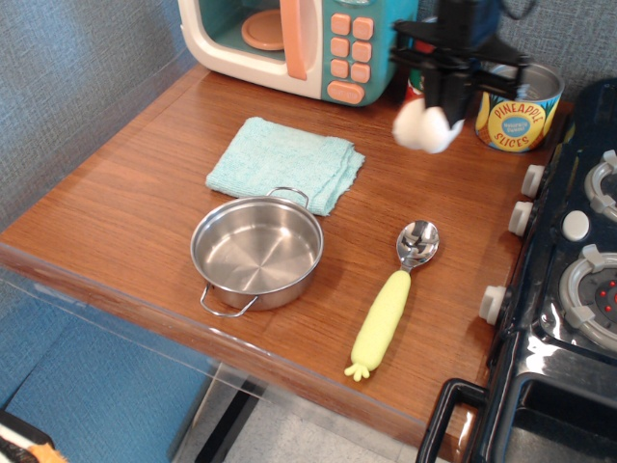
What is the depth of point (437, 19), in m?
0.392
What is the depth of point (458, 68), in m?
0.415
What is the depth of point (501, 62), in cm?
38.5
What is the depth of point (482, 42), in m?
0.402
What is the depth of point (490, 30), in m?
0.406
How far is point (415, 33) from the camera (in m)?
0.415
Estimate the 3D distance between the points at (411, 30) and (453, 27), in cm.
3.9
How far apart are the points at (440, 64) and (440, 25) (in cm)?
3.2
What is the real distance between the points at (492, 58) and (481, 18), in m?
0.026
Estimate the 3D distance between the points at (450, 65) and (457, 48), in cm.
2.3
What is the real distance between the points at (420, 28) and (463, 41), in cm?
4.2
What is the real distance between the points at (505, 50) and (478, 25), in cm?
2.7
